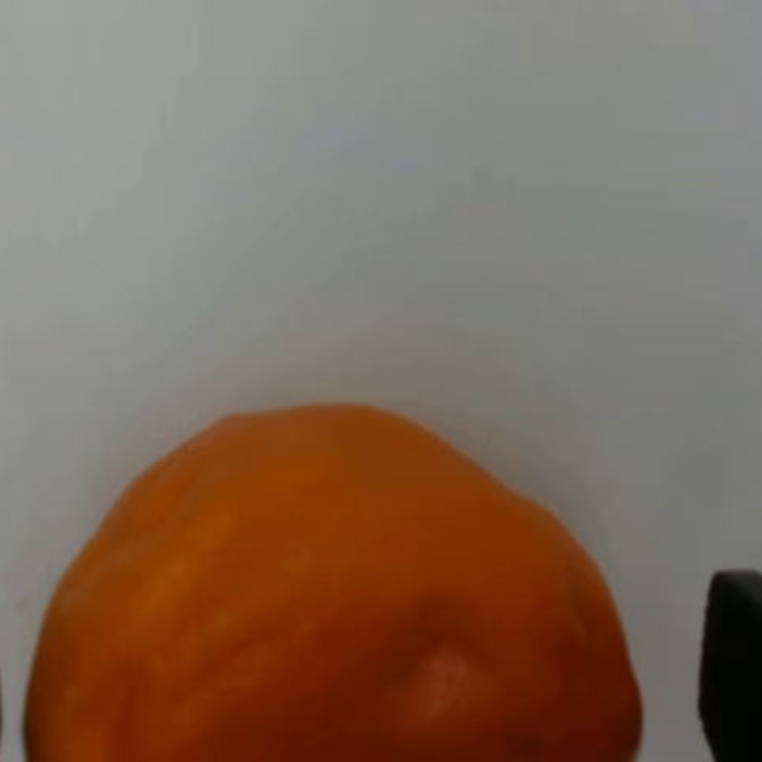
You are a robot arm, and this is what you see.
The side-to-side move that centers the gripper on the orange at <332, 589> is 0.3 centimeters to the left.
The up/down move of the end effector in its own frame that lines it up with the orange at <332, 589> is 1.9 centimeters up.
